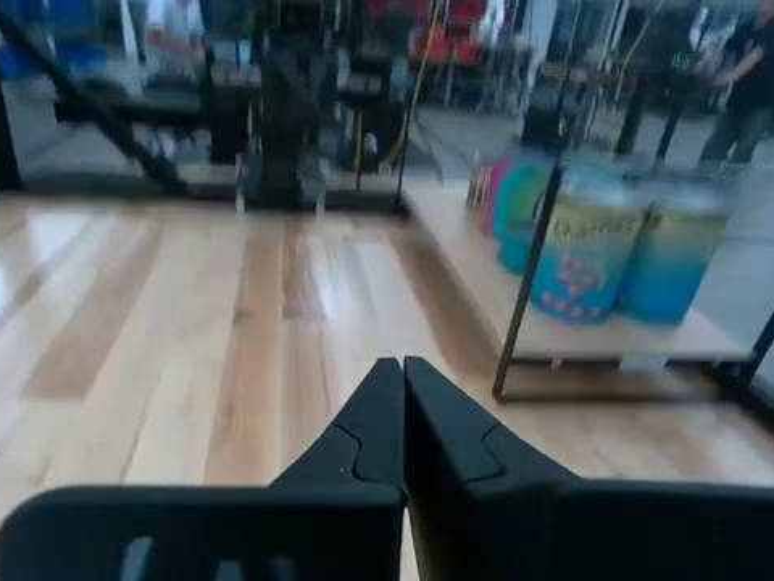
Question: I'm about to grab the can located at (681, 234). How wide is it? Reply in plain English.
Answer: roughly 5.8 cm

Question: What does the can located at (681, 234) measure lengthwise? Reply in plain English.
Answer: It's about 10.9 cm long.

